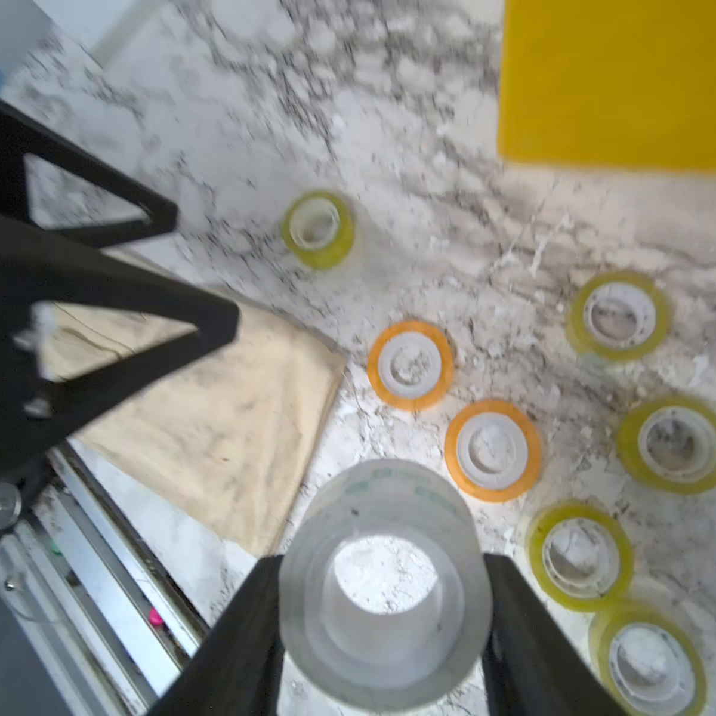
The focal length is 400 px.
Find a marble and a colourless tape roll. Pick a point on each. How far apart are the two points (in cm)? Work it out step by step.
Marble: at (256, 100), depth: about 32.9 cm
Colourless tape roll: at (383, 662), depth: about 8.5 cm
Gap across the image: about 27.4 cm
Depth gap = 32.9 - 8.5 = 24.4 cm
Straight-line distance = sqrt(gap across the image^2 + depth gap^2) = sqrt(27.4^2 + 24.4^2) = 36.7 cm
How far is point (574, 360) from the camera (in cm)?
23.6
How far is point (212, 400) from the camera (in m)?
0.28
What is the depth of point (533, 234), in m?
0.26
